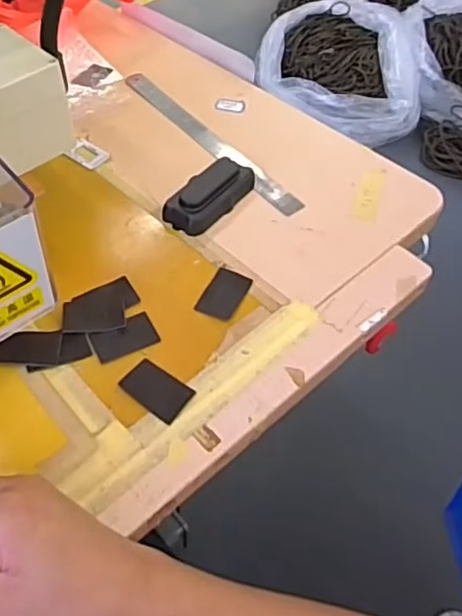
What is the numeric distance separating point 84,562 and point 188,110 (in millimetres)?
546

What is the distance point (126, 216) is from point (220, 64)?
0.322m

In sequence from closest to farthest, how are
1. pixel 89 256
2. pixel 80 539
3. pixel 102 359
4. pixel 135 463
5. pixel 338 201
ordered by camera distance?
1. pixel 80 539
2. pixel 135 463
3. pixel 102 359
4. pixel 89 256
5. pixel 338 201

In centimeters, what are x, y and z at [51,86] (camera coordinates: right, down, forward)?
(-15.2, -18.8, 48.7)

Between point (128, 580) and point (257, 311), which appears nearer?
point (128, 580)

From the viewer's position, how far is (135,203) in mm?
630

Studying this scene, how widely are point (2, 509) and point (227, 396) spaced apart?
0.198 metres

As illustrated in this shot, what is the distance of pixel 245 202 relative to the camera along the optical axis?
0.643 meters

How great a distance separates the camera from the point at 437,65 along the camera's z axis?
6.388 ft

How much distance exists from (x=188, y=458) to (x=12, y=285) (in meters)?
0.182

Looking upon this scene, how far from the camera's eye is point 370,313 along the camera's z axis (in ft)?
1.855

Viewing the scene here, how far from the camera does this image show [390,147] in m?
1.975

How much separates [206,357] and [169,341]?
0.034m

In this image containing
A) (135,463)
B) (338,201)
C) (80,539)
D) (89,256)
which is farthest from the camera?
(338,201)

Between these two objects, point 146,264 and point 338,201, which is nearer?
point 146,264

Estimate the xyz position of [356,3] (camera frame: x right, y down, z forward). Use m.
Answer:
(0.450, -1.091, 2.113)

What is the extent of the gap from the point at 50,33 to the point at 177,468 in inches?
14.88

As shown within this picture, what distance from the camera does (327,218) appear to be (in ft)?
2.088

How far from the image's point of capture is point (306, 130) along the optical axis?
2.414ft

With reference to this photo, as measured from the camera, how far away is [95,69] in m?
0.783

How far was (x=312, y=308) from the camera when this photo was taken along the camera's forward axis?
56.6 centimetres

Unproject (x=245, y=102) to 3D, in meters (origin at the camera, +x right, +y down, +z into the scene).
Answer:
(0.018, -0.264, 0.761)

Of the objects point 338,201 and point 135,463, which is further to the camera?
point 338,201
